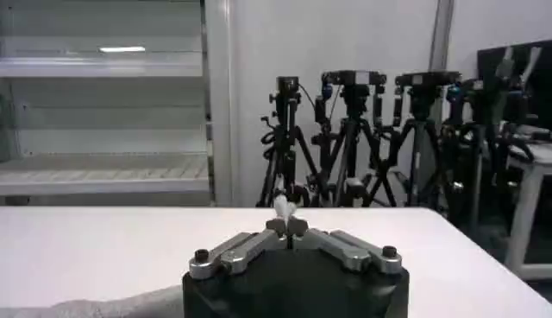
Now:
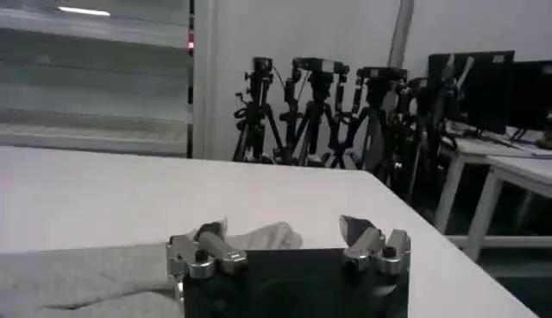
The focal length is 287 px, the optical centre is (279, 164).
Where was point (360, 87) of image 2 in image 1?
[401, 97]
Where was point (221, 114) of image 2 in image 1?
[246, 142]
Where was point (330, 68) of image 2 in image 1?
[365, 80]
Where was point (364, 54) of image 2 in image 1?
[398, 59]
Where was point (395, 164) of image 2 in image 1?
[453, 183]
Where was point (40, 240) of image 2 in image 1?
out of view
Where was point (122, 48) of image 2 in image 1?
[143, 83]
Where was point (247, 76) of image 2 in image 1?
[272, 98]
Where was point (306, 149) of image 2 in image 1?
[344, 172]
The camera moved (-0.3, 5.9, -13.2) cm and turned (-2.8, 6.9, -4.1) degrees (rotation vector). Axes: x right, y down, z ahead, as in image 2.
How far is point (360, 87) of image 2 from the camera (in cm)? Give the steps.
In image 1: (401, 97)
Lens distortion: small
Corrected for the turn = (401, 97) rotated by (2.8, -6.9, 4.1) degrees = (368, 93)
Parallax in x = 368 - 360 = 8 px, too small to triangulate
Depth by eye ≈ 142.1 cm
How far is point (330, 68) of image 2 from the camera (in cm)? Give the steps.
In image 1: (365, 80)
Lens distortion: small
Corrected for the turn = (365, 80) rotated by (2.8, -6.9, 4.1) degrees = (336, 72)
Parallax in x = 336 - 330 = 6 px, too small to triangulate
Depth by eye ≈ 121.5 cm
